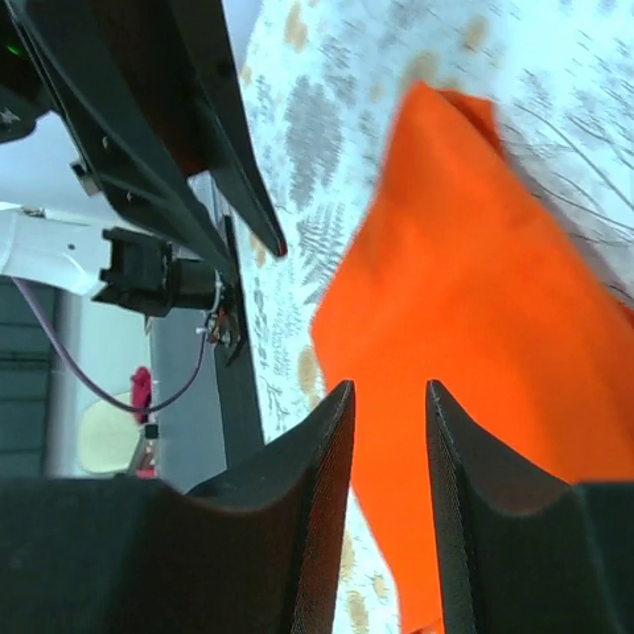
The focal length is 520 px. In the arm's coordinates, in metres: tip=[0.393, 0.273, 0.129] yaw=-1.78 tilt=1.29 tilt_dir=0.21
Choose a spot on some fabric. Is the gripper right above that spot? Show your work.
Fabric: at (595, 392)
Going straight down, the gripper lands at: (567, 398)
Error right in the image ≈ 0.012 m
Error up in the image ≈ 0.002 m
Image right, in the arm's axes = (cos(yaw), sin(yaw)) = (cos(-1.78), sin(-1.78)) = (-0.208, -0.978)
Image up, in the arm's axes = (-sin(yaw), cos(yaw)) = (0.978, -0.208)
Move = error right × image right + error up × image up = 0.012 × (-0.208, -0.978) + 0.002 × (0.978, -0.208) = (-0.001, -0.012) m
New position = tip + move = (0.393, 0.273) + (-0.001, -0.012) = (0.392, 0.261) m
Distance to move = √((-0.001)² + (-0.012)²) = 0.012 m
Lined up (within 0.02 m)? 0.012 < 0.02, so yes
